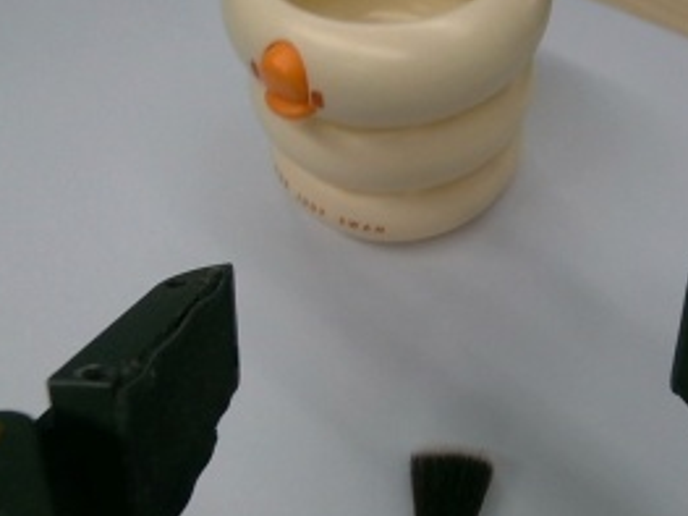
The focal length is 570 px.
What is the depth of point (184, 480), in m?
0.073
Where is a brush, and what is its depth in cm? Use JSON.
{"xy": [448, 485], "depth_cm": 16.9}
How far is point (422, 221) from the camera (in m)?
0.210
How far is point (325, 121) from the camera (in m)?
0.172
